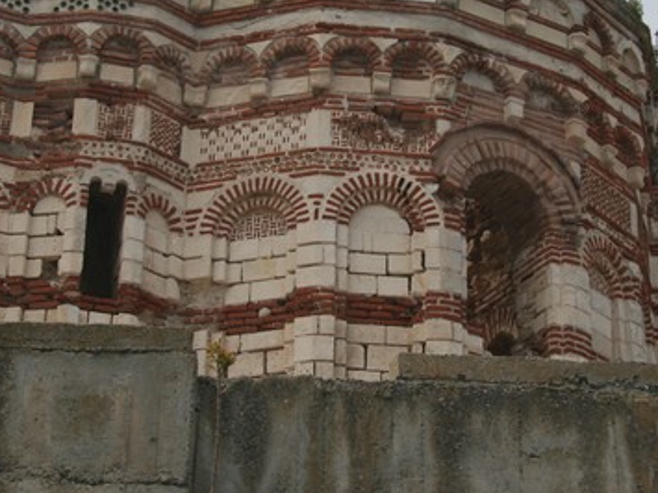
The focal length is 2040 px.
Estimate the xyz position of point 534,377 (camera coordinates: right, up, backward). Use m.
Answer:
(0.86, -0.55, -8.54)

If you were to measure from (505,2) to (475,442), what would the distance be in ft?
40.6

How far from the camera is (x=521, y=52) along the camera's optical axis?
65.4ft

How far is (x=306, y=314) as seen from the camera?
58.9ft

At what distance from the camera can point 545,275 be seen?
19170 mm

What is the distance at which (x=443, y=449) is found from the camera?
27.1 ft

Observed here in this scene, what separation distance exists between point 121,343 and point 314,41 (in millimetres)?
11455

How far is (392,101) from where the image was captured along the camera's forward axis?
62.7 ft

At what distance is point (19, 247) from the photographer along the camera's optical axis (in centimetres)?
1837

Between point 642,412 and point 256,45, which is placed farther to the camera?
point 256,45

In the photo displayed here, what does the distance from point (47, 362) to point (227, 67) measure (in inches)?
461

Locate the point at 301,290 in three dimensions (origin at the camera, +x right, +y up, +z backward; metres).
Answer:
(-0.25, -0.38, -18.09)

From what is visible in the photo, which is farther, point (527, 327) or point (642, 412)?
point (527, 327)

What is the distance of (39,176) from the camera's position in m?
18.7

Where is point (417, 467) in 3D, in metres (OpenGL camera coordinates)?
(0.36, -0.89, -8.22)

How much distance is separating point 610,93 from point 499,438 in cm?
1284

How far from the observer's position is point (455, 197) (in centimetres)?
1877

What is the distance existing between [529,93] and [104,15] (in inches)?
164

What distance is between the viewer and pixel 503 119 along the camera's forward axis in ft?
63.8

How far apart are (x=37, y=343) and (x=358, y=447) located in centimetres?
135
